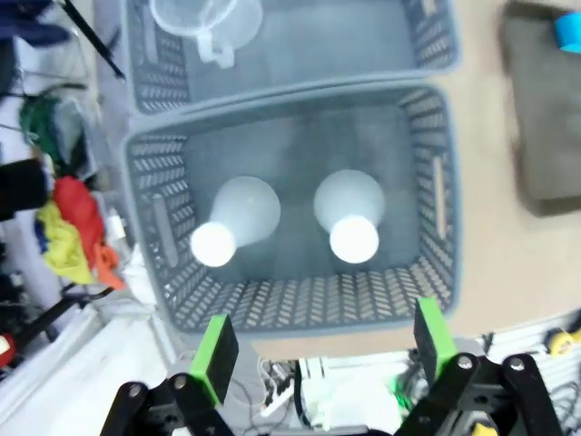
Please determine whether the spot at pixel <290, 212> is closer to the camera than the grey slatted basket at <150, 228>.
no
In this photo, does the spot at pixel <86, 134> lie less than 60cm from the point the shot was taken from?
no
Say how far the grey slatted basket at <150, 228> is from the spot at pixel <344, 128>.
24.5cm
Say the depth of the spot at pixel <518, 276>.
39.8cm
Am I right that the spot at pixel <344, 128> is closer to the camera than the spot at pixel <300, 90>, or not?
no
